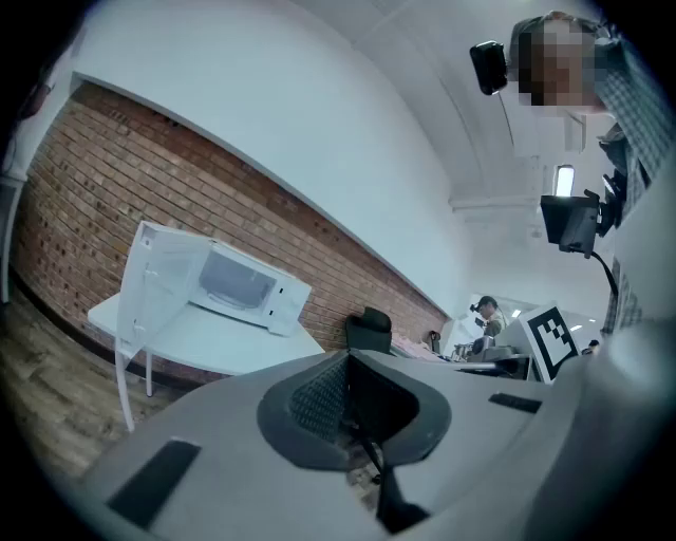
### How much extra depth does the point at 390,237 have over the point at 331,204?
32.3 centimeters

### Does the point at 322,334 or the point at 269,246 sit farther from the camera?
The point at 322,334

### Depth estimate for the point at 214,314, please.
51.8 centimeters

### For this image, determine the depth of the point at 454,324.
269.5 centimeters

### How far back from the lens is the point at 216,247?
49.2 centimeters

